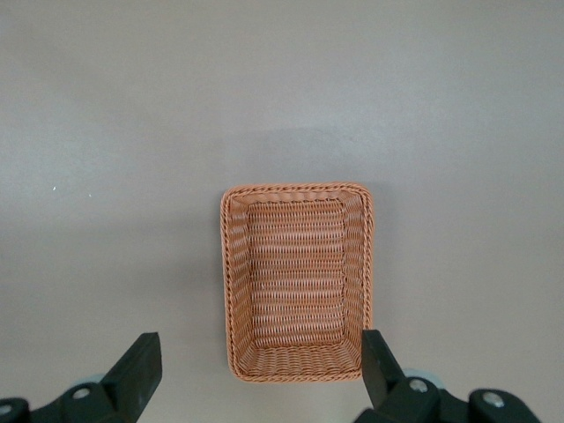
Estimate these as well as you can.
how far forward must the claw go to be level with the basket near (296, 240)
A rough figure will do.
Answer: About 0.43 metres.
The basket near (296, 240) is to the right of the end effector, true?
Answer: Yep.
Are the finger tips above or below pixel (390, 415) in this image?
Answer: Above.
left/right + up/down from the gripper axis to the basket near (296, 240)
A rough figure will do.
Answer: 0.04 metres to the right and 0.04 metres down.
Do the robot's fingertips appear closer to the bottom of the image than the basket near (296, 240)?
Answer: Yep.
